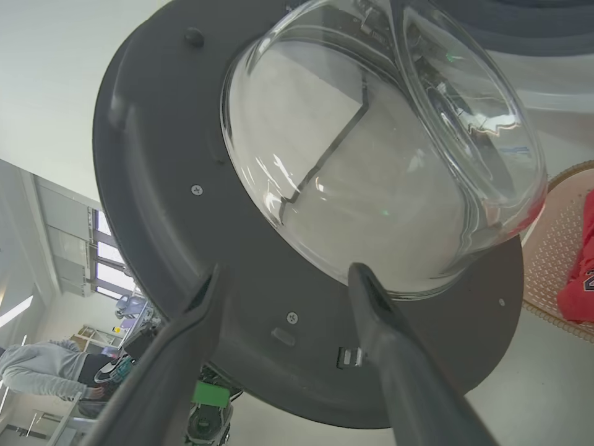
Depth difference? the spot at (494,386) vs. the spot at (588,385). 11.7 cm
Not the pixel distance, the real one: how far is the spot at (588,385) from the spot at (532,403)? 8.6 cm
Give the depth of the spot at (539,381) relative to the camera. 48.7 cm
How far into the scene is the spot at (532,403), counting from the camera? 48.3 cm
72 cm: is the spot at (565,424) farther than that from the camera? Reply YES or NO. NO
